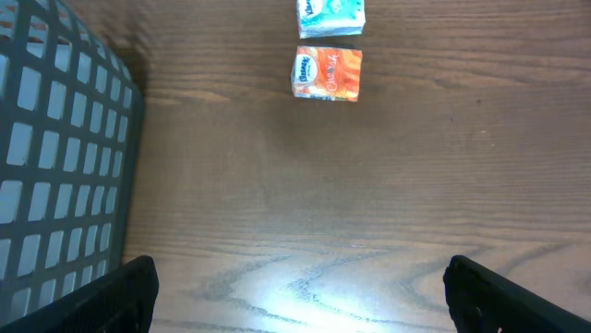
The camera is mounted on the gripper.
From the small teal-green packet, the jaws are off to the left as seen in the photo.
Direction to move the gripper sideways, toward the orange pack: right.
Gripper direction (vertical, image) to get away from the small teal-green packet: down.
